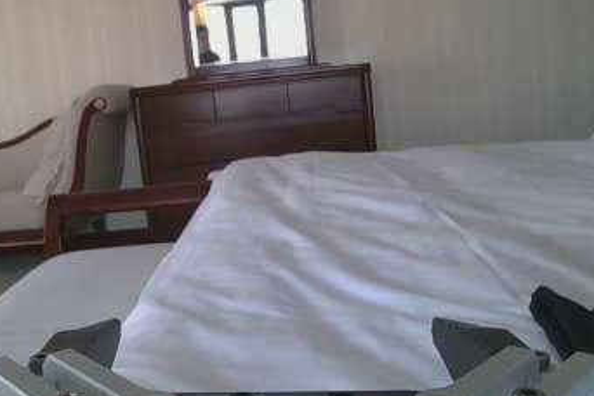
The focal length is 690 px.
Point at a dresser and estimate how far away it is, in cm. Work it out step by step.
Position in the image: (197, 122)
Opposite edges: (140, 137), (370, 102)
Size in pixels = sqrt((370 - 140)^2 + (137 - 102)^2) = 233 px
Actual size ≈ 113.4 cm
Distance = focal length * actual size / size in pixels = 690 * 113.4 / 233 = 335.8 cm
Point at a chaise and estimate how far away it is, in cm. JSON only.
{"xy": [7, 223], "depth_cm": 321.2}
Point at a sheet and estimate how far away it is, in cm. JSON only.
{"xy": [313, 270], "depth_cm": 76.5}
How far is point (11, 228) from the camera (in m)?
3.210
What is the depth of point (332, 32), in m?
3.729
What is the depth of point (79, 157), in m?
3.121
